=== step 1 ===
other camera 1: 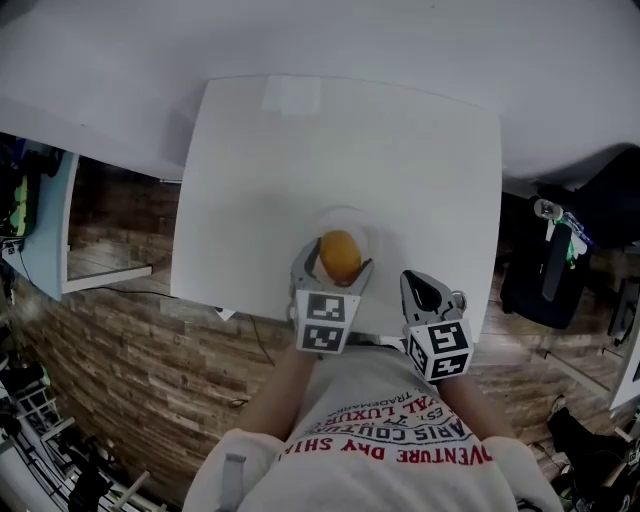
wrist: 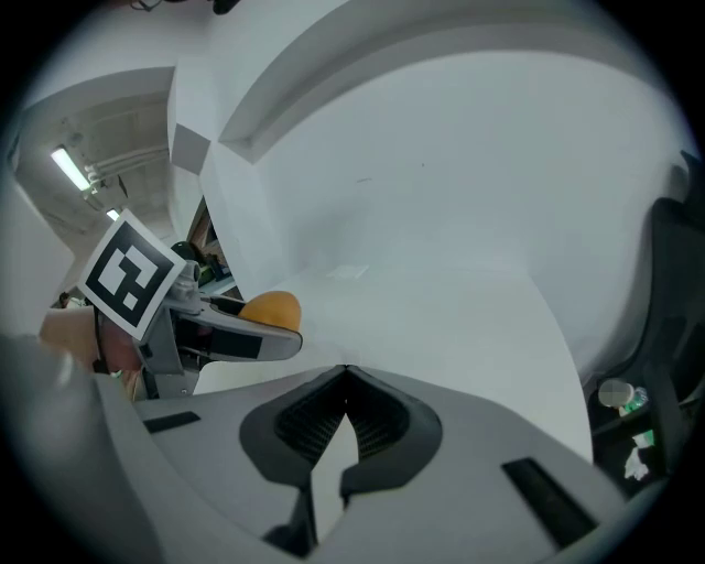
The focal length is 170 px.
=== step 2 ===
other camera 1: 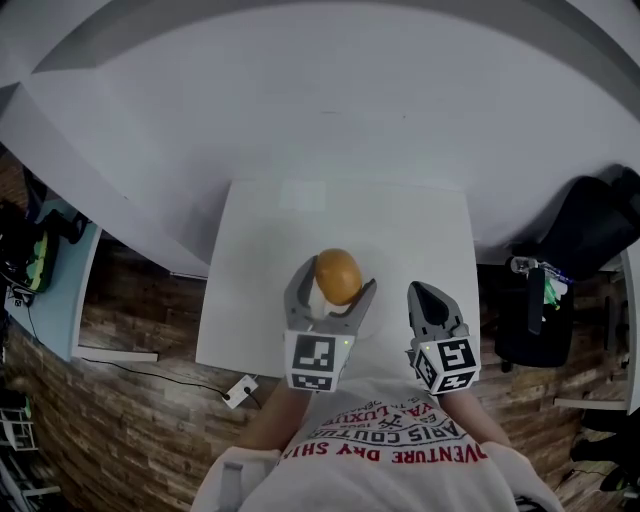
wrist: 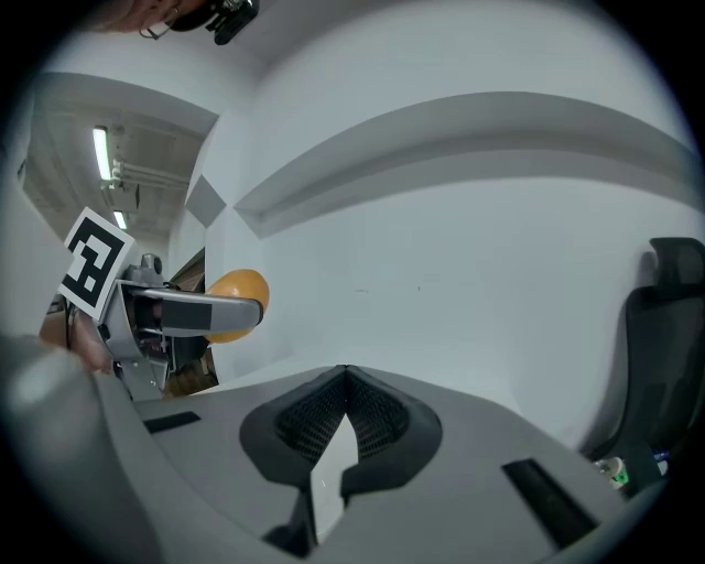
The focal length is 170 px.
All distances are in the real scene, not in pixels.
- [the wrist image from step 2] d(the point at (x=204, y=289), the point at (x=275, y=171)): 1012 mm
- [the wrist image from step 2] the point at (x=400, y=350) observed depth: 451 mm
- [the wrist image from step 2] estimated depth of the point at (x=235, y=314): 116 mm
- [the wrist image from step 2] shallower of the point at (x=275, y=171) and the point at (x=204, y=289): the point at (x=275, y=171)
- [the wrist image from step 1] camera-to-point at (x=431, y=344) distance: 234 mm
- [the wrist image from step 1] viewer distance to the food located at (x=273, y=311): 166 mm
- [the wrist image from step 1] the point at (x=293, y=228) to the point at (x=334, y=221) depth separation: 134 mm
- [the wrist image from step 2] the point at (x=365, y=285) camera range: 506 mm
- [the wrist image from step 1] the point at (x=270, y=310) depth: 166 mm
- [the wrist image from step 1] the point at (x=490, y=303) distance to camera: 269 mm
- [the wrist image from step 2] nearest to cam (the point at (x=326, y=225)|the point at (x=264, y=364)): the point at (x=326, y=225)
